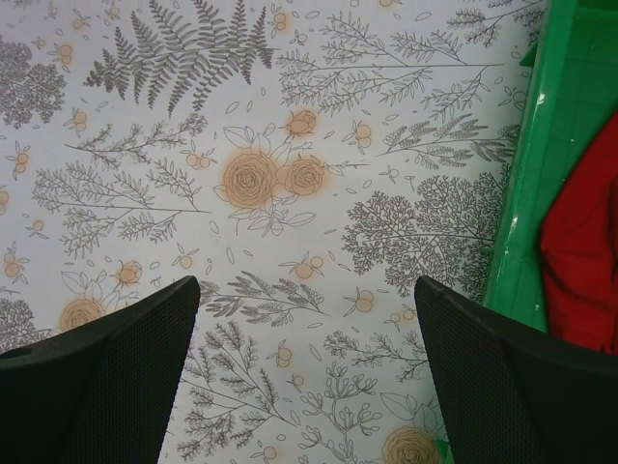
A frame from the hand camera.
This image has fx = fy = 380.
Input: How far does the surface at (x=259, y=97) lie from the point of view of this shot? Reply in plain English.
Output: Along the camera's viewing axis, the surface at (x=259, y=97) is 28.1 centimeters out.
Input: Given 20 centimeters, is the surface at (x=115, y=348) nearer the camera than that? Answer yes or no.
Output: yes
Input: How far back from the lens is the surface at (x=89, y=272)? Reply in plain English.
Output: The camera depth at the surface at (x=89, y=272) is 29.3 centimeters.
